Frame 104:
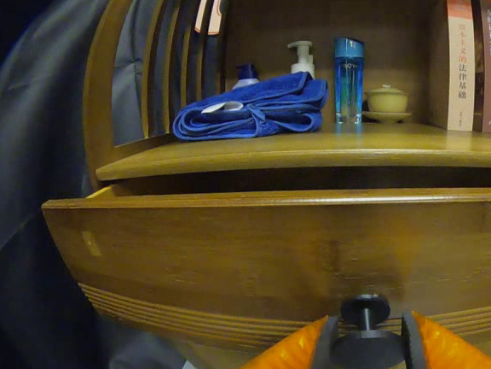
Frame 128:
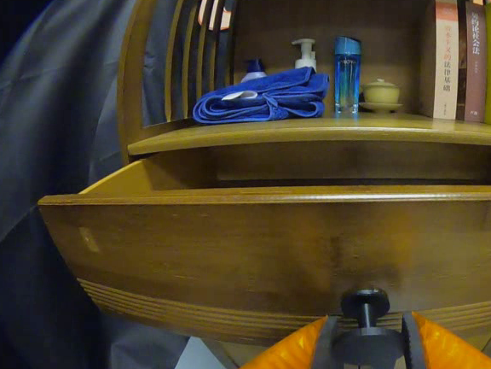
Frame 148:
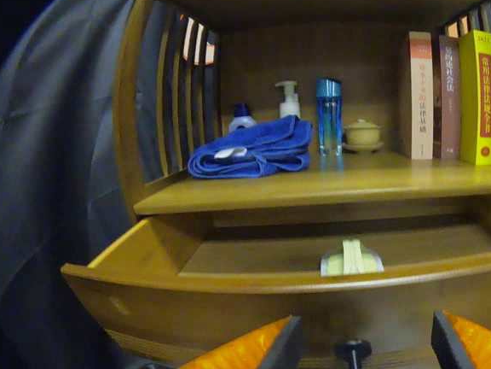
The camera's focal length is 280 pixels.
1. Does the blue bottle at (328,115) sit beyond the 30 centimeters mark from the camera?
Yes
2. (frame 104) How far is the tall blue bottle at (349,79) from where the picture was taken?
Around 43.7 centimeters
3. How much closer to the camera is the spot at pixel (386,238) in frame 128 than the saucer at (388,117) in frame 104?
30.5 centimeters
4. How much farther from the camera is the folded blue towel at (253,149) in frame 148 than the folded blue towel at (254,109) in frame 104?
12.4 centimeters
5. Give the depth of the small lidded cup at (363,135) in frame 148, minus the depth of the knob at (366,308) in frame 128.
40.1 centimeters
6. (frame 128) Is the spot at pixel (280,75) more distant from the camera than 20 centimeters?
Yes
